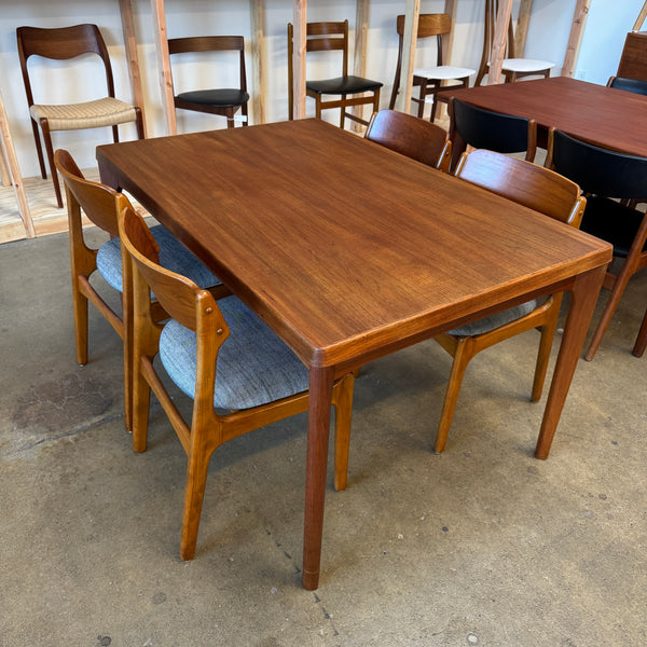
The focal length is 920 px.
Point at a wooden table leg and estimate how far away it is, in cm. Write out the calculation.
Position in the image: (315, 471)
Endpoints: (308, 590), (321, 370)
Apparent span = √((321 - 308)² + (590 - 370)²) = 220 px
True span ≈ 57.5 cm
Distance = focal length · true span / apparent span = 920 · 57.5 / 220 = 240.5 cm
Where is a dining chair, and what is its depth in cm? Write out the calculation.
Position in the image: (210, 369)
Endpoints: (120, 217), (336, 485)
Apparent span = √((336 - 120)² + (485 - 217)²) = 344 px
True span ≈ 96.9 cm
Distance = focal length · true span / apparent span = 920 · 96.9 / 344 = 259.2 cm
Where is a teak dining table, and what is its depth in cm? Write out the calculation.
Position in the image: (356, 253)
Endpoints: (97, 159), (584, 335)
Apparent span = √((584 - 97)² + (335 - 159)²) = 518 px
True span ≈ 148.3 cm
Distance = focal length · true span / apparent span = 920 · 148.3 / 518 = 263.4 cm
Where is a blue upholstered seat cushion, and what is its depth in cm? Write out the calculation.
Position in the image: (236, 360)
Endpoints: (160, 343), (307, 376)
Apparent span = √((307 - 160)² + (376 - 343)²) = 151 px
True span ≈ 43.3 cm
Distance = focal length · true span / apparent span = 920 · 43.3 / 151 = 263.8 cm
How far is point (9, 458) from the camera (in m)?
3.072
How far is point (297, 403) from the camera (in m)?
2.610
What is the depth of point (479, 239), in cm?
262.0
